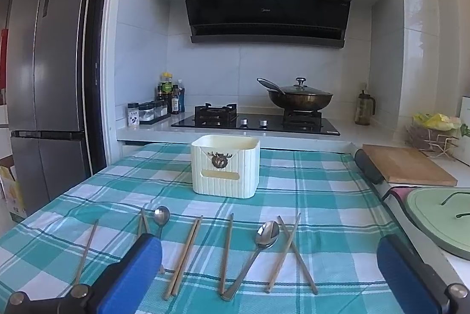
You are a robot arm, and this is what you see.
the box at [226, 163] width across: 6.5 inches
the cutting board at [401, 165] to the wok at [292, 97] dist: 23.6 inches
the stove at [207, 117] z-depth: 48.4 inches
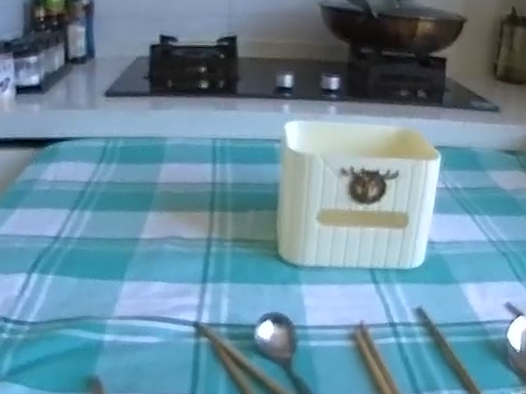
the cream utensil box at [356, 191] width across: 6.2 inches
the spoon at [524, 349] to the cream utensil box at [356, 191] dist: 8.8 inches
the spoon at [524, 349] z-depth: 18.4 inches
